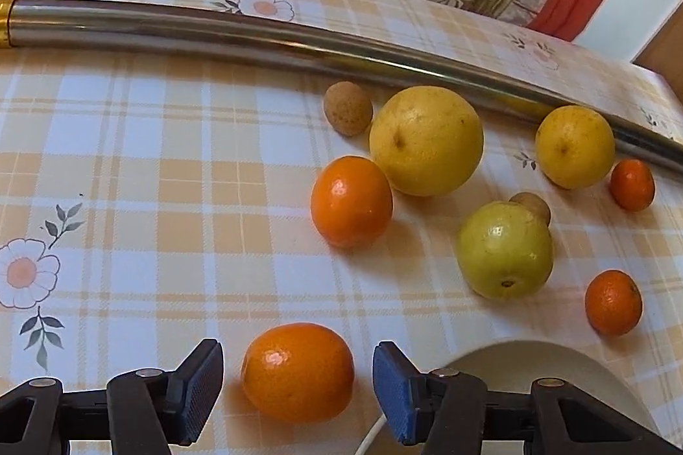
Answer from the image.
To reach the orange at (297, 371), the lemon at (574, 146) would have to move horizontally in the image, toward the left.
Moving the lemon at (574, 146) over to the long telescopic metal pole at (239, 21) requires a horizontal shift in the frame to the left.
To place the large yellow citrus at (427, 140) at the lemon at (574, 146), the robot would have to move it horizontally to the right in the image.
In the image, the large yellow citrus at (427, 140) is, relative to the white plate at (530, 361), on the left.
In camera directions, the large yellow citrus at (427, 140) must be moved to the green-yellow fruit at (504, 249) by 3.2 cm right, 4.8 cm down and 1.0 cm back.
